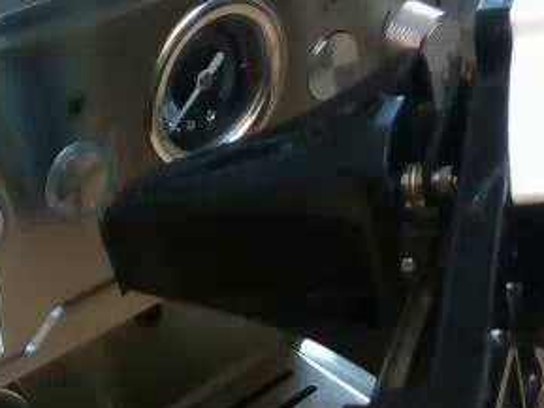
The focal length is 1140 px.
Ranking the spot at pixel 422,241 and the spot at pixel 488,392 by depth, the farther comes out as the spot at pixel 422,241.
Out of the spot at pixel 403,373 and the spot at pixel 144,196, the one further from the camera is the spot at pixel 144,196.
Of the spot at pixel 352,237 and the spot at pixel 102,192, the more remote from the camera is the spot at pixel 102,192.
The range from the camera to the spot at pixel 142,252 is 248 mm.
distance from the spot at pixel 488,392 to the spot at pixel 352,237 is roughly 58 mm
